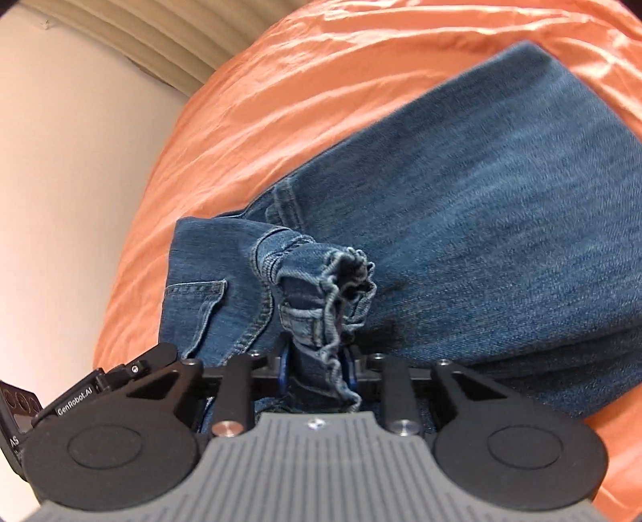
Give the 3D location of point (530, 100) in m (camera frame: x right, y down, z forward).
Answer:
(0.139, -0.109, 0.136)

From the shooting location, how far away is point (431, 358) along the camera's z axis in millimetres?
130

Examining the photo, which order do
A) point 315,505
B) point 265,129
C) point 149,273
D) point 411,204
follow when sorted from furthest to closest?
point 149,273
point 265,129
point 411,204
point 315,505

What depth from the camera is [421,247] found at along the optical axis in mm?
154

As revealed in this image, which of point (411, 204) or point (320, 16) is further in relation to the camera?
point (320, 16)

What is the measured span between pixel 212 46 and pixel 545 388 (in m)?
1.775

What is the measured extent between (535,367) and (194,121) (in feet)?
2.638

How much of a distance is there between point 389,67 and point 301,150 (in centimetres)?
12.6

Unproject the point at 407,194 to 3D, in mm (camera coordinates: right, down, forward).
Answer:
(56, -46, 178)

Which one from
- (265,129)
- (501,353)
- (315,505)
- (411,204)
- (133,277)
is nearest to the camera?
(315,505)

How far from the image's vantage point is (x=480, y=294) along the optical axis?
125 millimetres

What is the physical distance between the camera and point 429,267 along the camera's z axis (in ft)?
0.477

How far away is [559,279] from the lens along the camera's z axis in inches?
3.95

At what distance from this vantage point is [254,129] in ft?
1.196

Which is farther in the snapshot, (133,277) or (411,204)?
(133,277)

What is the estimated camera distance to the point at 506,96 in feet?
0.488

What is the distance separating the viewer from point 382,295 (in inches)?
6.20

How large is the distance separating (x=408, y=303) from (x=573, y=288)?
8.4 cm

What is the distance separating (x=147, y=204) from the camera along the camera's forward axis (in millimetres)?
614

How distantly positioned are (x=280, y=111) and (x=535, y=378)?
0.382 meters

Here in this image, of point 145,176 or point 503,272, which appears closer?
point 503,272

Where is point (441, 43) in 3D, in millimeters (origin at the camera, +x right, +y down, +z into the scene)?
(118, -213, 207)

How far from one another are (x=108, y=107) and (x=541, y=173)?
5.506 ft
